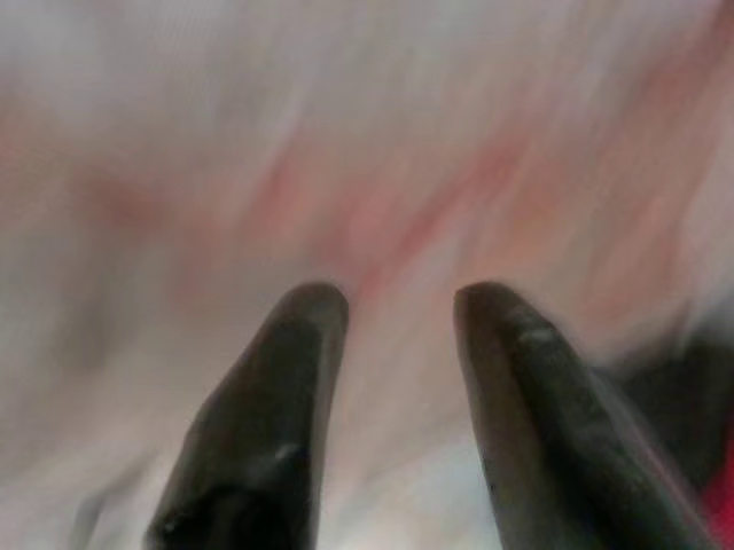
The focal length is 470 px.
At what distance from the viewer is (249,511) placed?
84 millimetres

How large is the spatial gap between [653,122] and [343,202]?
108 millimetres

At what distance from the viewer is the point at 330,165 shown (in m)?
0.155

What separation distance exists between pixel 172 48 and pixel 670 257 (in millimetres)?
223

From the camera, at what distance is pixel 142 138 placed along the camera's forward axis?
140 mm

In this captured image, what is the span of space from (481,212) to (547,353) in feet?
0.398

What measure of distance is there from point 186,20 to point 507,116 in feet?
0.314

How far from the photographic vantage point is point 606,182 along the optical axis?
0.174m

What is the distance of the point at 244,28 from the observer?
0.116m

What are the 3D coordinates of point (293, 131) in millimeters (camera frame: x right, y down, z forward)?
(-23, -40, 143)

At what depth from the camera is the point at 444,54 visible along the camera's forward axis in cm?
12.8

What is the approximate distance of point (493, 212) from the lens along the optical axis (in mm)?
182

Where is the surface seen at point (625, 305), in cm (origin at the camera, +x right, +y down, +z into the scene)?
(14.0, 2.5, 25.0)

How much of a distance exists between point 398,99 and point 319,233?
65 mm

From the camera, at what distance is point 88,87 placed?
4.91 inches

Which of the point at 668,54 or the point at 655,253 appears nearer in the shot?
the point at 668,54

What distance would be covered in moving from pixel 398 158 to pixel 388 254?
0.052 metres

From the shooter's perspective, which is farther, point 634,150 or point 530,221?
point 530,221

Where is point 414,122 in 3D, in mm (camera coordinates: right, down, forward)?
(14, -43, 145)

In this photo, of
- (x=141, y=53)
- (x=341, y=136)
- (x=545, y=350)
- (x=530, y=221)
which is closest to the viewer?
(x=545, y=350)

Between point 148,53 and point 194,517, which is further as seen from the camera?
point 148,53

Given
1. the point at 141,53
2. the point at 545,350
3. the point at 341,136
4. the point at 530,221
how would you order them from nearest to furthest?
the point at 545,350 < the point at 141,53 < the point at 341,136 < the point at 530,221

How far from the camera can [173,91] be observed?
128 mm
